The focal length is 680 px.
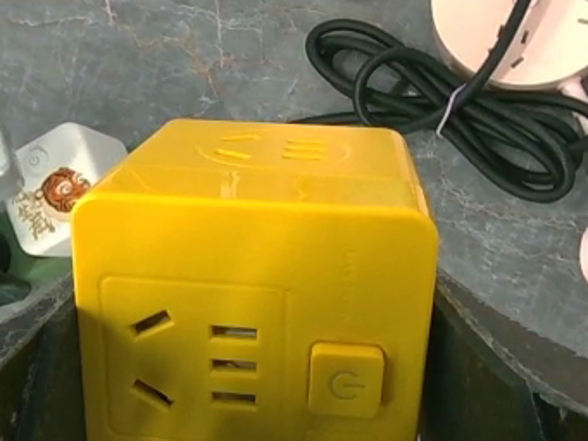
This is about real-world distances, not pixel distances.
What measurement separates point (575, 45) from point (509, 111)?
0.049 meters

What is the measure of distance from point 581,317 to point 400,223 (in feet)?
0.991

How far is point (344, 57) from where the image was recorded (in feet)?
1.341

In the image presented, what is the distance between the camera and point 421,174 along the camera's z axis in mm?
393

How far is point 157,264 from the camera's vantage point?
10.7 cm

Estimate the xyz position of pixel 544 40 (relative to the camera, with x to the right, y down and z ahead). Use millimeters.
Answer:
(133, -96, 357)

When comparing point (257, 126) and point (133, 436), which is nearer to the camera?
point (133, 436)

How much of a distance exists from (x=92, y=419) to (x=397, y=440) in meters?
0.052

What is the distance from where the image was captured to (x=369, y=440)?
115mm

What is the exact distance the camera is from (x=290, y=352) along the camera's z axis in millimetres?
110

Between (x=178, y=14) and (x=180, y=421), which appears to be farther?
(x=178, y=14)

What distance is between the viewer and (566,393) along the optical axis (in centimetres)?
7.9

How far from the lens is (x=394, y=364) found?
11.0 centimetres

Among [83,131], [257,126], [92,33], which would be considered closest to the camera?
[257,126]

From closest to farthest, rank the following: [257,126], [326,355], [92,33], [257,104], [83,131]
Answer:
[326,355] < [257,126] < [83,131] < [257,104] < [92,33]

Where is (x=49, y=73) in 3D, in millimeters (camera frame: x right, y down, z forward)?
(-171, -103, 458)

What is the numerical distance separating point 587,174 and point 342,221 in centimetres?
31.1

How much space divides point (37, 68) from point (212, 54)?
5.16 inches

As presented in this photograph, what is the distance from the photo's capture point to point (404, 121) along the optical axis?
37.7cm

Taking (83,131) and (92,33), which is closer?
(83,131)

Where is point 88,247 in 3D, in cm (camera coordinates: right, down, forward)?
(-3.3, 0.4, 10.7)

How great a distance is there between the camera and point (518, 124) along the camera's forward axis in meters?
0.353

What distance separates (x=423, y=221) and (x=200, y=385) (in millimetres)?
46
